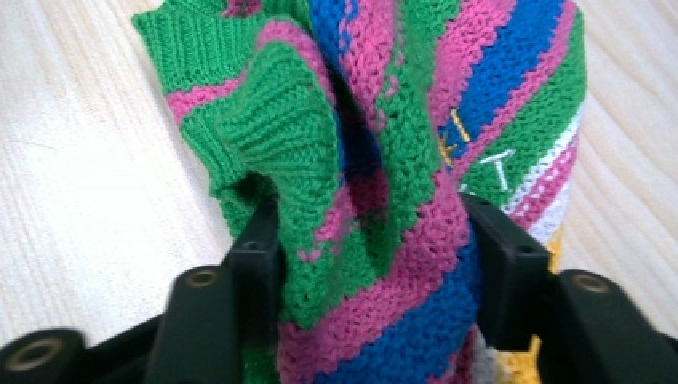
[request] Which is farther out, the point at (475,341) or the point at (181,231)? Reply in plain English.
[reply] Comparing the point at (181,231) and the point at (475,341), the more distant object is the point at (181,231).
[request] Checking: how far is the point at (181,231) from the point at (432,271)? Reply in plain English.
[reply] The point at (432,271) lies at a distance from the point at (181,231) of about 8 cm.
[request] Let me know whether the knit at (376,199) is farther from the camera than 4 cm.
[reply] yes
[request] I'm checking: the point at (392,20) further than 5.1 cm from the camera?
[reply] yes
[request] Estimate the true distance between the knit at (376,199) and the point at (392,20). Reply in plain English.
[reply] The direct distance between the knit at (376,199) and the point at (392,20) works out to 4 cm.
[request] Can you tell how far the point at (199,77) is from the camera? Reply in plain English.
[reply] Along the camera's viewing axis, the point at (199,77) is 9 cm out.
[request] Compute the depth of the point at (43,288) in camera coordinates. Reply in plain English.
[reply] The z-distance from the camera to the point at (43,288) is 10 cm.
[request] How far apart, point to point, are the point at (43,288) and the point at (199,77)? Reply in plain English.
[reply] Taking depth into account, the point at (43,288) and the point at (199,77) are 8 cm apart.
